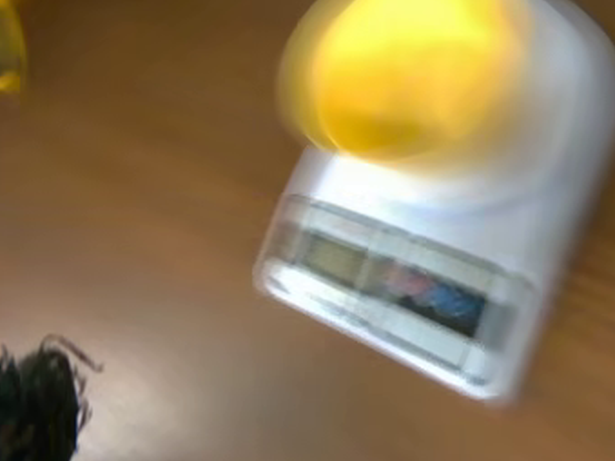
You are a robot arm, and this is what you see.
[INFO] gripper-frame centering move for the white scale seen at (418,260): 2.8 centimetres right and 10.6 centimetres down
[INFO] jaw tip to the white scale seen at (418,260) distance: 22.7 centimetres
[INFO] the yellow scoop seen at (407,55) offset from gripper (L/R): 2.5 centimetres right
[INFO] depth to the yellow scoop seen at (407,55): 35.6 centimetres
